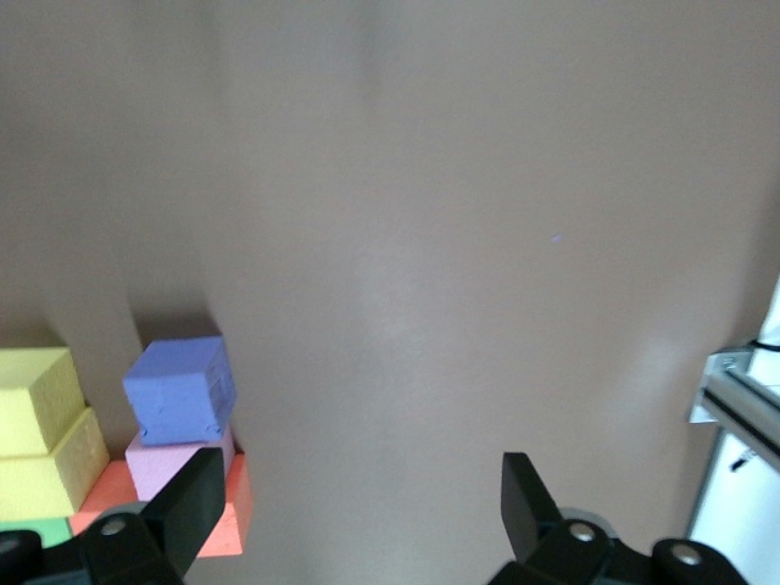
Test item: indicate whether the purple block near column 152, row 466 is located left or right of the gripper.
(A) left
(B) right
(A) left

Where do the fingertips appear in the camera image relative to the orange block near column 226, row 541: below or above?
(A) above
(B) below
(A) above

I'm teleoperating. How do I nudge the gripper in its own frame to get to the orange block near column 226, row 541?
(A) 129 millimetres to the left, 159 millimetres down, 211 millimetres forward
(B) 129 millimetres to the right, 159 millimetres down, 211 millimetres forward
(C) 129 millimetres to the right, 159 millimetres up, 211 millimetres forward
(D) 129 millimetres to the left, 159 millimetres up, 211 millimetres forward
(A) 129 millimetres to the left, 159 millimetres down, 211 millimetres forward

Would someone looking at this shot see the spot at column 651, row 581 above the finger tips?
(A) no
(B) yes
(A) no

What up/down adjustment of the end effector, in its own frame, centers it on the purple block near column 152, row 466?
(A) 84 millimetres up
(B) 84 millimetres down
(B) 84 millimetres down

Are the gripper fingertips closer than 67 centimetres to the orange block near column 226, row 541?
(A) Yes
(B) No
(A) Yes

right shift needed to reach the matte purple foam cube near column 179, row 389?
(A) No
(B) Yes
(A) No

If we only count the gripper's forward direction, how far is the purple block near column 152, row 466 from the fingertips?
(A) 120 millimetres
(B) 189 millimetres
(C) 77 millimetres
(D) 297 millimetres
(B) 189 millimetres

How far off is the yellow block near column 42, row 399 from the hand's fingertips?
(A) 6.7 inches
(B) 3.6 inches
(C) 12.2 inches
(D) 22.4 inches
(C) 12.2 inches

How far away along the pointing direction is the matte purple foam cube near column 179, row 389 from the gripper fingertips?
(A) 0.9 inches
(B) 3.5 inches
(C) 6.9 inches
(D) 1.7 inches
(C) 6.9 inches

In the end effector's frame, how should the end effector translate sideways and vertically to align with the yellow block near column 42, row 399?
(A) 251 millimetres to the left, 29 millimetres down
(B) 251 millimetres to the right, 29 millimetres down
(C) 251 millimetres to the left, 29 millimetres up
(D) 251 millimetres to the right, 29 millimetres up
(A) 251 millimetres to the left, 29 millimetres down

